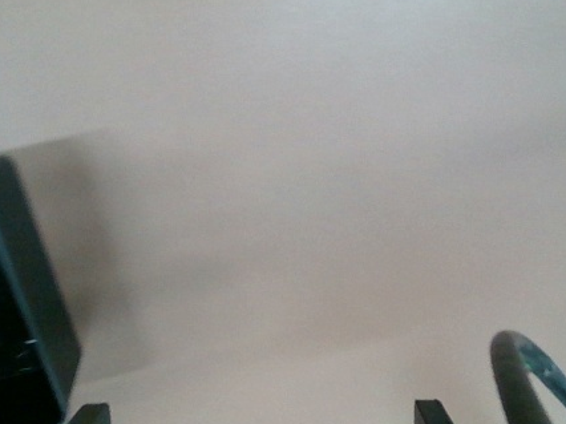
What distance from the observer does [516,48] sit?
509 millimetres

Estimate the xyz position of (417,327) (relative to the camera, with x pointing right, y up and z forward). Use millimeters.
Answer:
(152, -131, 574)

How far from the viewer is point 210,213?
20.17 inches

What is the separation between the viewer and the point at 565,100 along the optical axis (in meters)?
0.529

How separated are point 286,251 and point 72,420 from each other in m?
0.401

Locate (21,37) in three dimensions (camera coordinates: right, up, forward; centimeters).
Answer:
(-22.6, 15.1, 45.2)

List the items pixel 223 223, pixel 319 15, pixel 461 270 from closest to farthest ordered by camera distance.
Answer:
pixel 319 15, pixel 223 223, pixel 461 270

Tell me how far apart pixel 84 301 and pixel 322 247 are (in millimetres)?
246

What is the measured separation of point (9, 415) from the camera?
454 millimetres

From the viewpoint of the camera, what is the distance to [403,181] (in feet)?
1.735

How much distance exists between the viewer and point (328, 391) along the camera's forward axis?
581mm

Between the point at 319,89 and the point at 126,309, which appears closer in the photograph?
the point at 319,89

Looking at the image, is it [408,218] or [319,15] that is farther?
[408,218]

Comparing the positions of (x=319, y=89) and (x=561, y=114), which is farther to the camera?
(x=561, y=114)

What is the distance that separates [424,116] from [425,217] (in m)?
0.106

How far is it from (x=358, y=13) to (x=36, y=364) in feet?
1.508

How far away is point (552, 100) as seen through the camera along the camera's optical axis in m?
0.527

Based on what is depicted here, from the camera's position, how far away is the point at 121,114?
0.478 m

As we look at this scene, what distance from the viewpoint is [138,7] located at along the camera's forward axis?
1.500ft

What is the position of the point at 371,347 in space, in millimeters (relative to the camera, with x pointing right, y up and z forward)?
(100, -153, 573)

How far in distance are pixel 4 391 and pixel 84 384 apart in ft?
0.256

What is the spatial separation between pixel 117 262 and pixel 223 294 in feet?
0.364

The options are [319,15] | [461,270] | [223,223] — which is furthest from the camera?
[461,270]
